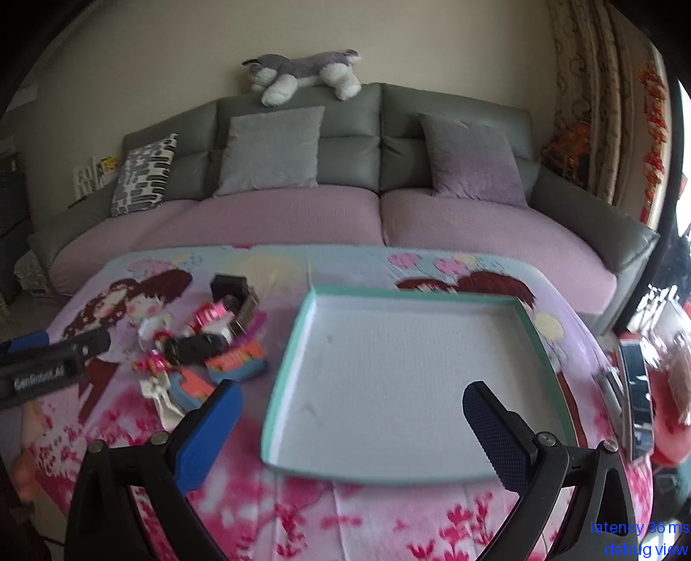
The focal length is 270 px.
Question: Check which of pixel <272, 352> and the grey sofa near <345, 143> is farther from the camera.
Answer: grey sofa near <345, 143>

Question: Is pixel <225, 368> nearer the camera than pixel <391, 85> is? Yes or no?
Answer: Yes.

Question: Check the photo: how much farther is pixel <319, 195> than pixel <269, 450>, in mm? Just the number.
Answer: 606

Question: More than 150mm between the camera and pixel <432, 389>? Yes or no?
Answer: Yes.

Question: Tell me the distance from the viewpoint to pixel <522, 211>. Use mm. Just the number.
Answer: 788

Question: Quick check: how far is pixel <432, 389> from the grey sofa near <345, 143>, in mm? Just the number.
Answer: 1042

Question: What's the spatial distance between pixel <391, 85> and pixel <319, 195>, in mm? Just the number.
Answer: 736

